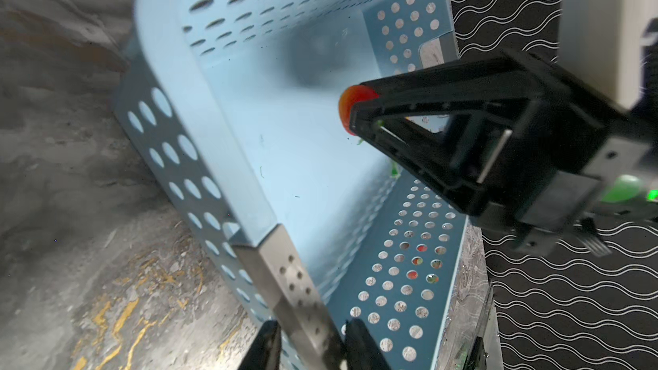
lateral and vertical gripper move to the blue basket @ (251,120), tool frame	4.1 centimetres left and 4.7 centimetres up.
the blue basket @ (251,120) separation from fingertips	12.3 centimetres.
